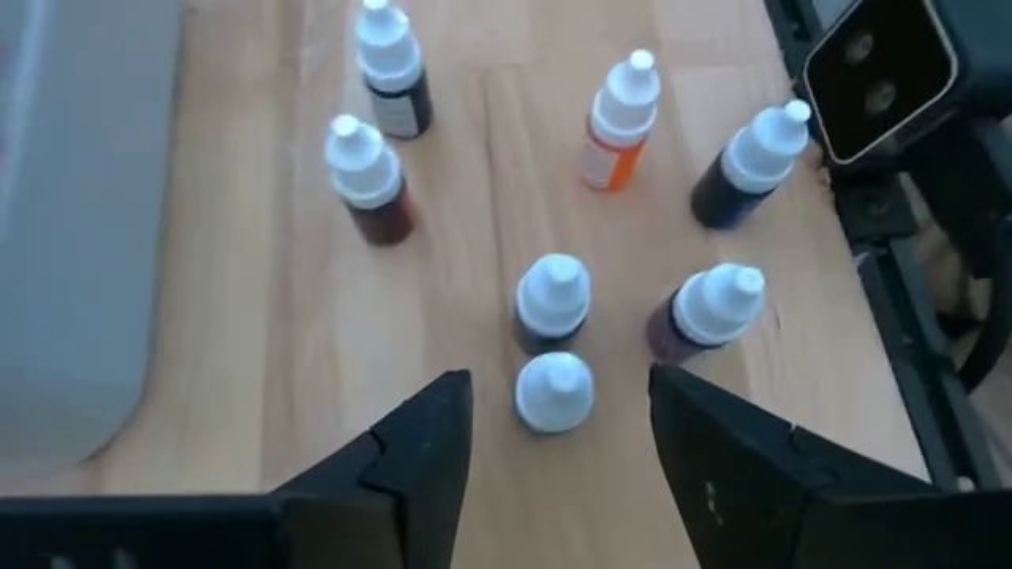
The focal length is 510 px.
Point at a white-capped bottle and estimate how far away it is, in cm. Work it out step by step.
Location: (623, 111)
Opposite edges: (592, 110), (651, 128)
Apparent span = sqrt((651 - 592)**2 + (128 - 110)**2) = 62 px
Actual span ~ 1.7 cm
Depth = focal length * actual span / apparent span = 510 * 1.7 / 62 = 14.0 cm
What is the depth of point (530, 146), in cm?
17.3
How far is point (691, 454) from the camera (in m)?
0.087
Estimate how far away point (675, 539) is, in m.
0.134
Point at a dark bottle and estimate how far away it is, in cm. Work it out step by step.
Location: (750, 168)
Opposite edges: (730, 143), (778, 184)
Apparent span = sqrt((778 - 730)**2 + (184 - 143)**2) = 63 px
Actual span ~ 1.7 cm
Depth = focal length * actual span / apparent span = 510 * 1.7 / 63 = 13.8 cm
